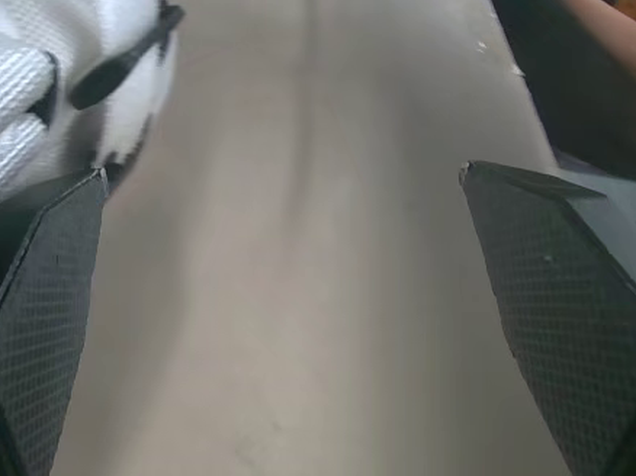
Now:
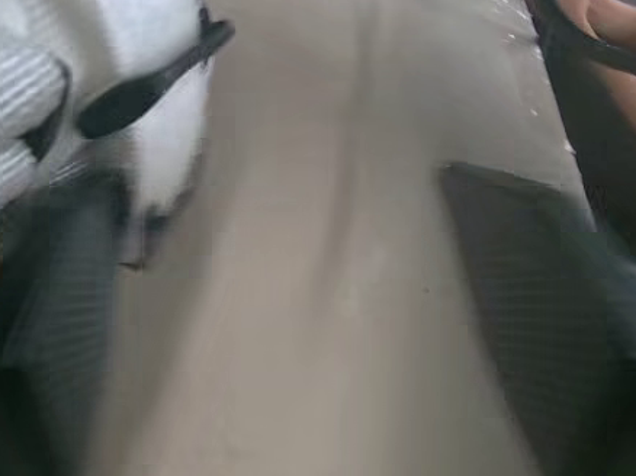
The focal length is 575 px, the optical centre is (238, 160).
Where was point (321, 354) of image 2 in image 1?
[299, 268]
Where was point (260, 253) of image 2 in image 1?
[237, 193]
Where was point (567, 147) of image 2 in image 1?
[516, 71]
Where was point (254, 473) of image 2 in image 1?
[252, 364]
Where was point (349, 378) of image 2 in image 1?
[325, 284]
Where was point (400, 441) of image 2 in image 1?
[374, 329]
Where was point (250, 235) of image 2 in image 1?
[226, 180]
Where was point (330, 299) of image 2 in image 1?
[302, 224]
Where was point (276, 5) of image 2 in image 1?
out of view
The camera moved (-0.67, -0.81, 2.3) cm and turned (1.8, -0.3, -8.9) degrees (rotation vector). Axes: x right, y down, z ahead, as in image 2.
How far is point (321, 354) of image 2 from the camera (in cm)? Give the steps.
Match in image 1: (299, 268)
Lens distortion: small
With the camera's turn undone = (299, 268) rotated by (-1.8, 0.3, 8.9) degrees = (283, 295)
Shift in y = 295 - 354 = -59 px
Pixels from centre = 295 - 160 = 135 px
Depth = (focal length * move down - pixels from centre * move ahead) / shift = (575 * (-0.81) - 135 * 2.3) / (-59) = (-465.75 - 310.5) / (-59) = -776.25 / (-59) = 13.2 cm
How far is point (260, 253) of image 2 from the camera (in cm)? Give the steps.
Match in image 1: (237, 193)
Lens distortion: small
With the camera's turn undone = (237, 193) rotated by (-1.8, 0.3, 8.9) degrees = (233, 211)
Shift in y = 211 - 253 = -42 px
Pixels from centre = 211 - 160 = 51 px
Depth = (focal length * move down - pixels from centre * move ahead) / shift = (575 * (-0.81) - 51 * 2.3) / (-42) = (-465.75 - 117.3) / (-42) = -583.05 / (-42) = 13.9 cm
